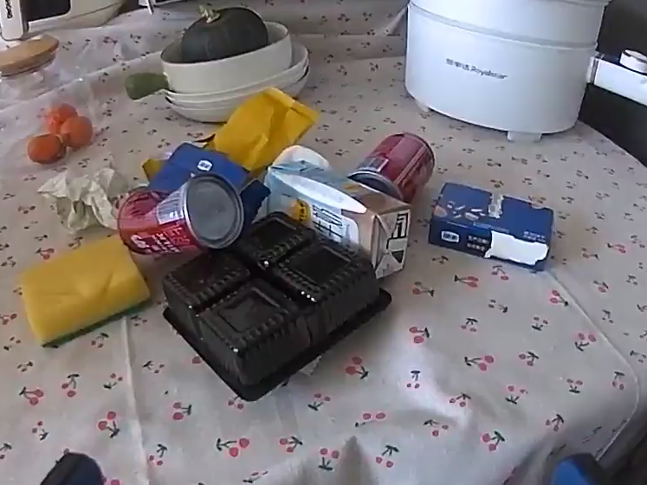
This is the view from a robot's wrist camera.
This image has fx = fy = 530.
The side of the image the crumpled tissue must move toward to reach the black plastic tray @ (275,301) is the right.
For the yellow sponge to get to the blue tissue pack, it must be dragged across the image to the right.
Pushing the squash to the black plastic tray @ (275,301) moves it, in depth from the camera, closer
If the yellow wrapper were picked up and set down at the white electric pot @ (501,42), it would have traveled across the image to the right.
